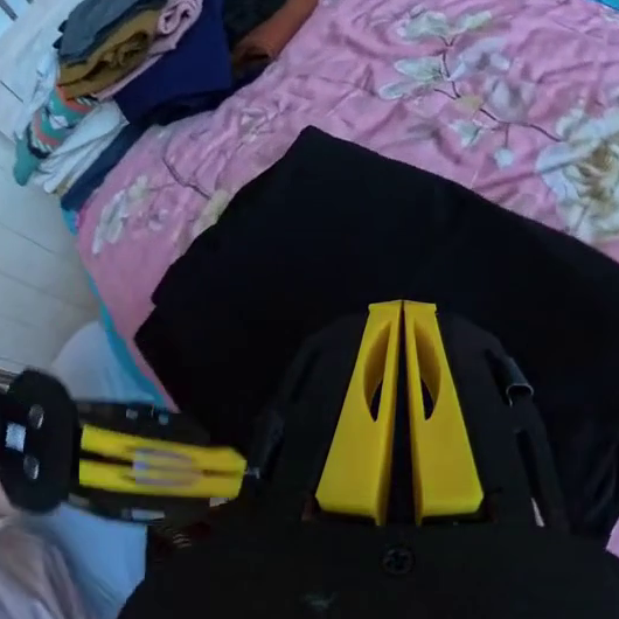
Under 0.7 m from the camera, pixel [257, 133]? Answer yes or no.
Yes.

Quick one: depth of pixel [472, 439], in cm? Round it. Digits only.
6

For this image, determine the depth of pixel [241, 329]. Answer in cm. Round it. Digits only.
31

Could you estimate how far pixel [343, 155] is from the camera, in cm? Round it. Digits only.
32

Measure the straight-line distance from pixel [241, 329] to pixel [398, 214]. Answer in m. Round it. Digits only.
0.18

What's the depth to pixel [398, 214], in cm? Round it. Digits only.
27

